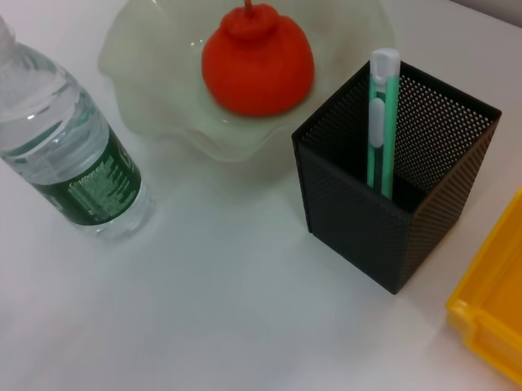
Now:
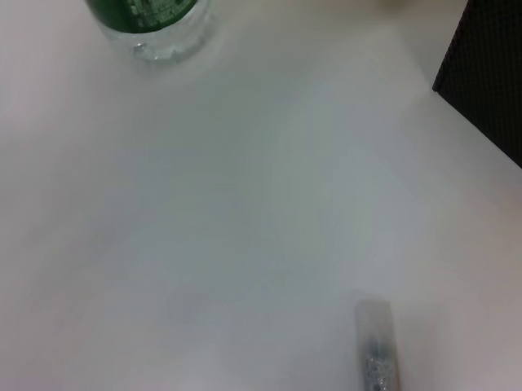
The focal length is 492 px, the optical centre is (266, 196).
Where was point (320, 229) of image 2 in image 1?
[239, 347]
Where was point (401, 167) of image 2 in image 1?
[293, 291]
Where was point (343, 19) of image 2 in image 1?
[244, 189]
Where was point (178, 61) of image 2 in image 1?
[129, 236]
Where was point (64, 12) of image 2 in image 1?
[45, 211]
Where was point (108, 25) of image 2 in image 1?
[76, 223]
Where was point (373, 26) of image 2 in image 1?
[265, 192]
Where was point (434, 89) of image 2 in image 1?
[309, 232]
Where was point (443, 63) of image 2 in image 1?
[305, 216]
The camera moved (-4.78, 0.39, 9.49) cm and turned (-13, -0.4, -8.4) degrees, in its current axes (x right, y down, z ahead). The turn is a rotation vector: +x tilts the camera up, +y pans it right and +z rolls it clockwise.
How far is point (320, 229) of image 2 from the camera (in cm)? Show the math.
In image 1: (239, 347)
Lens distortion: small
With the camera's turn undone = (239, 347) rotated by (13, 0.4, 8.4) degrees = (231, 226)
Shift in x = 231 - 320 = -89 px
Pixels from centre = 231 - 266 = -35 px
Depth = (focal length × move right - pixels from centre × move ahead) / shift = (492 × (-4.78) - (-35) × 9.49) / (-89) = (-2351.76 - (-332.15)) / (-89) = -2019.61 / (-89) = 22.7 cm
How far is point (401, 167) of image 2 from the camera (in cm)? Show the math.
In image 1: (293, 291)
Lens distortion: small
With the camera's turn undone = (293, 291) rotated by (13, 0.4, 8.4) degrees = (290, 182)
Shift in x = 290 - 401 = -111 px
Pixels from centre = 290 - 266 = 24 px
Depth = (focal length × move right - pixels from centre × move ahead) / shift = (492 × (-4.78) - 24 × 9.49) / (-111) = (-2351.76 - 227.76) / (-111) = -2579.52 / (-111) = 23.2 cm
